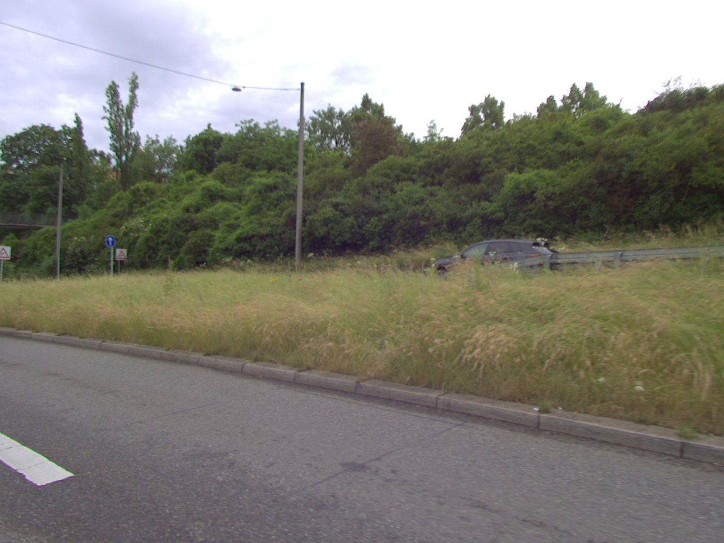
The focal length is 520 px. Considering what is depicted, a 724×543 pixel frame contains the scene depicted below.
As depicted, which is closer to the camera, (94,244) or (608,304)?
(608,304)

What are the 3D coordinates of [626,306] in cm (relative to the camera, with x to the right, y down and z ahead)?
(306, 39, 595)

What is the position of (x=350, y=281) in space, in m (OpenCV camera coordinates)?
(-0.24, 0.20, 10.69)

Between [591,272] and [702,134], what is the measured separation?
52.7 ft

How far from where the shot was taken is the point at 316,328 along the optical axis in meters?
8.09

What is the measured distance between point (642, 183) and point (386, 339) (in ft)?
58.3

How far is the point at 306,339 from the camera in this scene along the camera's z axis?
26.1 ft

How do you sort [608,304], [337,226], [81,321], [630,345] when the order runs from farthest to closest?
1. [337,226]
2. [81,321]
3. [608,304]
4. [630,345]

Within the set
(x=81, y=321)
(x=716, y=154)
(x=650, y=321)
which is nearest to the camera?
(x=650, y=321)

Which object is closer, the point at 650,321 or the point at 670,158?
the point at 650,321

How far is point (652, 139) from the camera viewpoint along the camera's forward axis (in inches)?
847

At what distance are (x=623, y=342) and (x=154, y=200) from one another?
169 feet

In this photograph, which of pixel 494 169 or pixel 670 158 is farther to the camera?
pixel 494 169

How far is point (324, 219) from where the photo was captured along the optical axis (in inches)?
1144

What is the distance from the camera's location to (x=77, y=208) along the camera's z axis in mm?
69350

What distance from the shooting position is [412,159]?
31648 millimetres

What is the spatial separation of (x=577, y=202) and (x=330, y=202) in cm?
1375

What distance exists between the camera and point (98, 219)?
57.3m

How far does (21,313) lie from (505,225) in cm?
1963

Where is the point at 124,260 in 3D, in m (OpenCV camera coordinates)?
(-19.63, -0.91, 43.07)

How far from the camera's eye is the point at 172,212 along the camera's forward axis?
145 ft

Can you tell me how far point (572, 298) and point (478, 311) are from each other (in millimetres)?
1294

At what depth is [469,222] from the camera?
1014 inches
